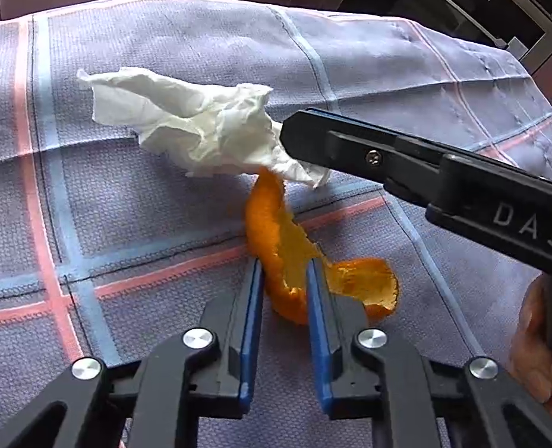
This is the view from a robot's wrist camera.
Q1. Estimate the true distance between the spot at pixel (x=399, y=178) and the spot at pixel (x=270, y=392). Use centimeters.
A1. 8.8 centimeters

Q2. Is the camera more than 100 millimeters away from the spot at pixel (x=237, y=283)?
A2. yep

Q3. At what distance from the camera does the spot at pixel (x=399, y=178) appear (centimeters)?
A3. 10.2 centimeters

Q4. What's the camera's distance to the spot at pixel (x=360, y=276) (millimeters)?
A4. 144 millimeters

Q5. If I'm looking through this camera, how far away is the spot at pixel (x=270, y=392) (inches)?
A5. 5.0 inches

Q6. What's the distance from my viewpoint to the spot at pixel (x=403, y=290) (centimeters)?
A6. 17.2 centimeters

